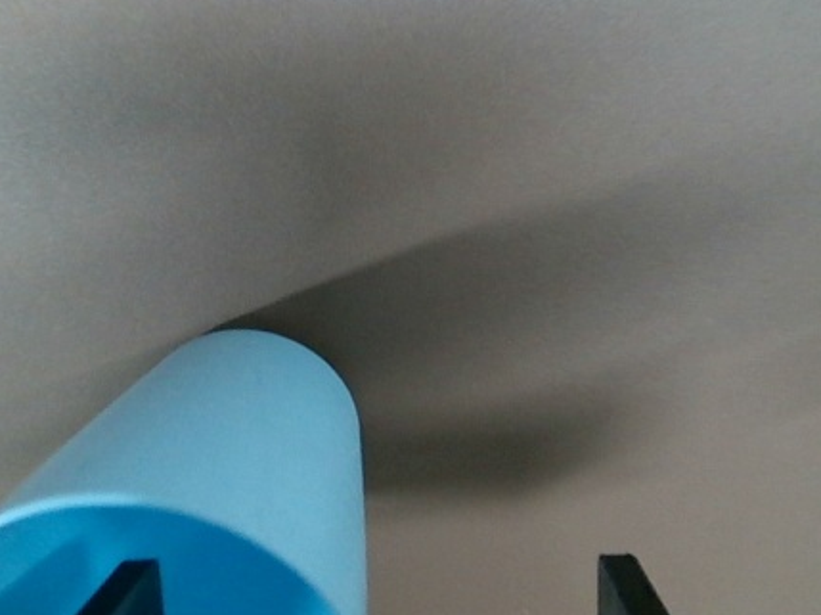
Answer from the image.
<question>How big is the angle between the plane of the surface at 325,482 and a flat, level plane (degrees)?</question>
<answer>Around 82°.</answer>
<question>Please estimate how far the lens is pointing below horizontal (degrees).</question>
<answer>Around 67°.</answer>
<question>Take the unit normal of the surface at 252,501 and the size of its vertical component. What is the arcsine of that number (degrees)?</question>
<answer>Around 6°.</answer>
